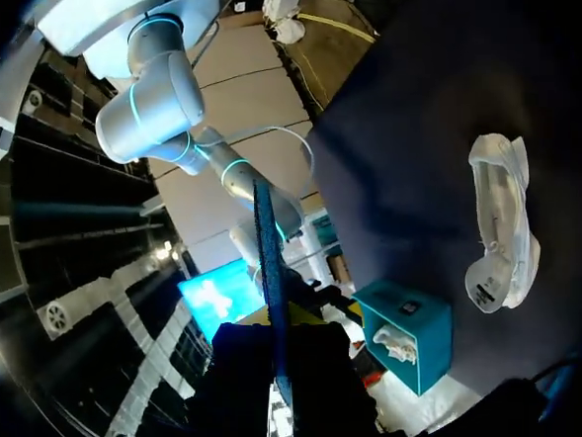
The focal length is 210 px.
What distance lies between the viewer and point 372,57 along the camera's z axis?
0.341 m

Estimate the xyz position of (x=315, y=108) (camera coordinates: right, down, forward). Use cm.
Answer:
(28.4, -123.3, 210.2)

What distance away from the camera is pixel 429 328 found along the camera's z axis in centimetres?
36.9

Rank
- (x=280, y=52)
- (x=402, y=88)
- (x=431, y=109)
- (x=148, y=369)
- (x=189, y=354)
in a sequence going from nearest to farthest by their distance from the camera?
(x=431, y=109) → (x=402, y=88) → (x=280, y=52) → (x=148, y=369) → (x=189, y=354)

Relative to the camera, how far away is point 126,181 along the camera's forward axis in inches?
201.48

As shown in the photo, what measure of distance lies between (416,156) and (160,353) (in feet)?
19.720

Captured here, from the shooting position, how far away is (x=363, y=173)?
0.605 meters

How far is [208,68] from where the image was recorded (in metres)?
1.812

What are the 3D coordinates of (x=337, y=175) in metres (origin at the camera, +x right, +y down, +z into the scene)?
(0.178, -0.164, 0.774)

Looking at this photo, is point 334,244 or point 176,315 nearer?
point 334,244

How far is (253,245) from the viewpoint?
0.446m

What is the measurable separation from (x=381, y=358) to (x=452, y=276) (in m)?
0.482

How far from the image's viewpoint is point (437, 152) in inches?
12.57

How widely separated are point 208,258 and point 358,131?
2.026 metres

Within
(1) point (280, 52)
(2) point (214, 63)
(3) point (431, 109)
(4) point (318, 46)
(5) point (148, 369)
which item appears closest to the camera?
(3) point (431, 109)

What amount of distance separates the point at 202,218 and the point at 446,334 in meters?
2.132

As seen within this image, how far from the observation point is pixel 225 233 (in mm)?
2120

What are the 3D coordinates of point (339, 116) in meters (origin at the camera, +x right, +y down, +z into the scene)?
(0.152, -0.318, 0.584)

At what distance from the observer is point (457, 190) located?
30.3 cm

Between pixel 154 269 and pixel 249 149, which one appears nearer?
pixel 249 149

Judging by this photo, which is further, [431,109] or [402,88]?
[402,88]

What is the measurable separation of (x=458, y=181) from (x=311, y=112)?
2221 mm

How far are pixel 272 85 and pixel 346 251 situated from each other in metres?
2.053
